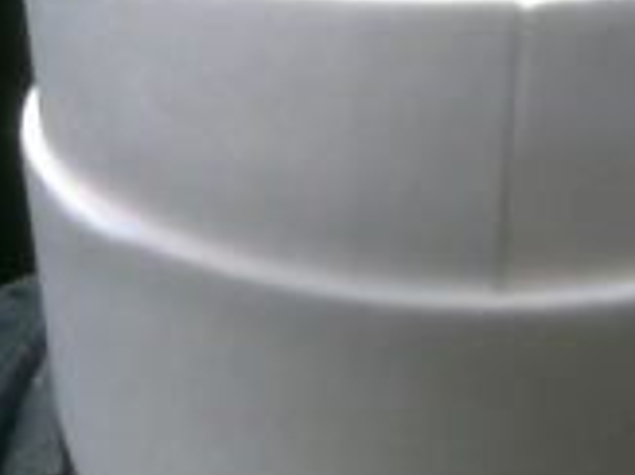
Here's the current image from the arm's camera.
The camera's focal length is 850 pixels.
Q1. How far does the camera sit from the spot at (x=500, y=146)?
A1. approximately 4.6 cm

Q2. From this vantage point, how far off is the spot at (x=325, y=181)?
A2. approximately 4.8 cm

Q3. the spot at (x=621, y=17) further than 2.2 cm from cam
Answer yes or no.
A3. yes

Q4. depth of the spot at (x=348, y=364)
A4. approximately 5.2 cm

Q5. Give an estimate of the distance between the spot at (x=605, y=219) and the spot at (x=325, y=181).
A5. approximately 1.6 cm

